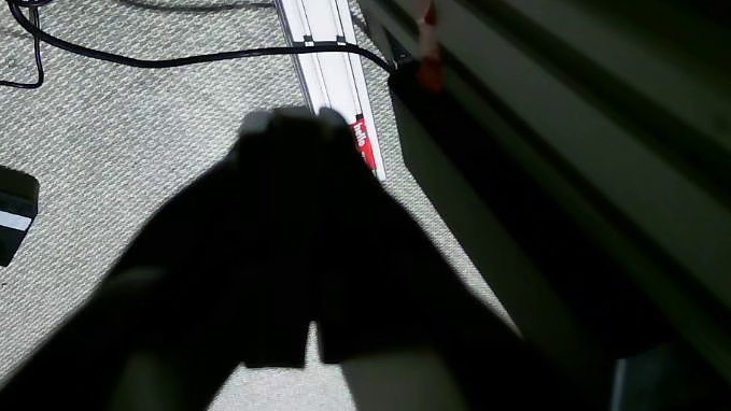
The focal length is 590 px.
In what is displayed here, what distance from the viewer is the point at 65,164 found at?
0.613 metres

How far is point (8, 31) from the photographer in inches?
19.88

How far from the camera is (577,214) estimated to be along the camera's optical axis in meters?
0.144

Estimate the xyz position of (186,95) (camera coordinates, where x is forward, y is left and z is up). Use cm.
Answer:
(60.9, 19.4, 12.0)

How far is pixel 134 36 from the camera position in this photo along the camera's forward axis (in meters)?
0.552

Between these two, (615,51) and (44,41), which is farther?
(44,41)

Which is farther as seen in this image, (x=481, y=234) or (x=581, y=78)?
(x=481, y=234)

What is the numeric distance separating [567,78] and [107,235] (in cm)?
68.0

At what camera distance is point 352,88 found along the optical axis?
2.040 feet

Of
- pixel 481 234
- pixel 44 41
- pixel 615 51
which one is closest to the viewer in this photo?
pixel 615 51

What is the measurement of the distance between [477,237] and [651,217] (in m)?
0.061

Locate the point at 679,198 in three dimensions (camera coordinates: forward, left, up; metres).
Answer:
(0.106, -0.052, 0.002)

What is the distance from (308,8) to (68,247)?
421 millimetres

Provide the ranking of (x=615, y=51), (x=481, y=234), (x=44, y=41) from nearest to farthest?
(x=615, y=51), (x=481, y=234), (x=44, y=41)

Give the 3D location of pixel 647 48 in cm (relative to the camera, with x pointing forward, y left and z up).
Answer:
(10.0, -4.5, 2.6)

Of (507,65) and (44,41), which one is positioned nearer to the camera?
(507,65)

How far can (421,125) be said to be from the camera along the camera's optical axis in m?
0.192

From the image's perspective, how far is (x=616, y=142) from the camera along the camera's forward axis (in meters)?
0.116

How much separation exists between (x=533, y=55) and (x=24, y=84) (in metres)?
0.565

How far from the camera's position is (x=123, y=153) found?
629 millimetres

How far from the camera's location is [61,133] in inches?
23.22

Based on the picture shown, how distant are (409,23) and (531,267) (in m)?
0.092

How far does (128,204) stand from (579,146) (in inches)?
25.12
